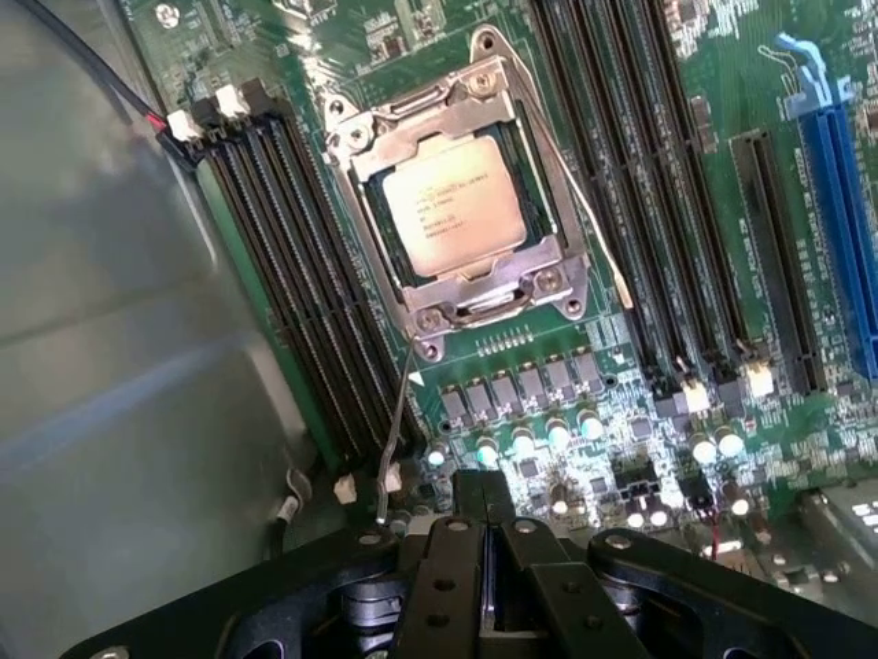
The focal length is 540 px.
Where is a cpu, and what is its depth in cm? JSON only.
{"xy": [453, 207], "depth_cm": 18.9}
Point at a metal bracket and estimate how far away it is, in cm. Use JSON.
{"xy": [493, 282], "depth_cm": 19.3}
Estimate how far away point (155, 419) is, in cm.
16.1
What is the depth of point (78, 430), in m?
0.136
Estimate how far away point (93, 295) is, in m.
0.153
